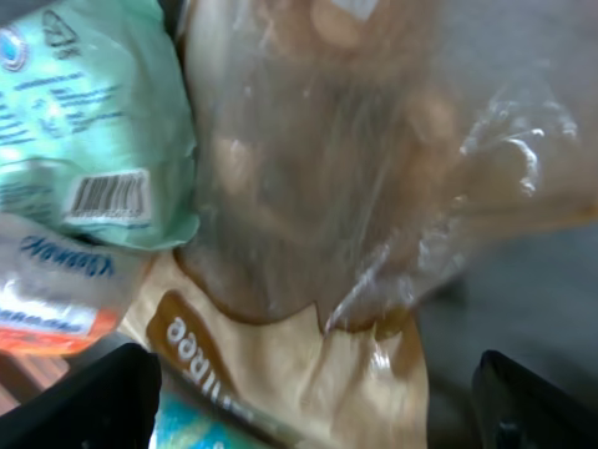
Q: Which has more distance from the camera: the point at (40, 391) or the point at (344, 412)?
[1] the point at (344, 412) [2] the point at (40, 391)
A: [2] the point at (40, 391)
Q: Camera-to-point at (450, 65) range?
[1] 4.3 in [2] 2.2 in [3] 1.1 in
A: [1] 4.3 in
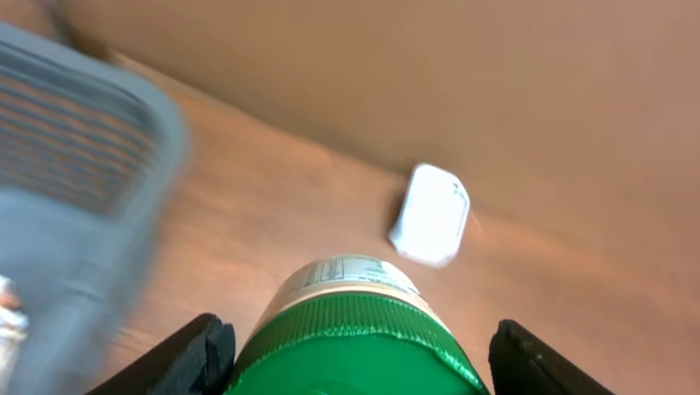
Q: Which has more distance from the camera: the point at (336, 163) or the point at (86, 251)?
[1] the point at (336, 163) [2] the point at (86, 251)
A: [1] the point at (336, 163)
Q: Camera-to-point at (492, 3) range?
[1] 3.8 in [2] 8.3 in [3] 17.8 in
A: [3] 17.8 in
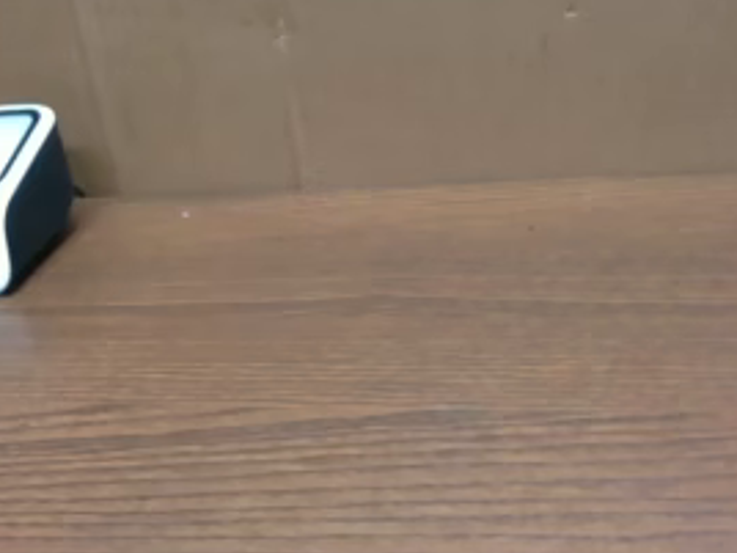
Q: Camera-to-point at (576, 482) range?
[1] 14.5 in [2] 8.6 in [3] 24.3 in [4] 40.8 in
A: [1] 14.5 in
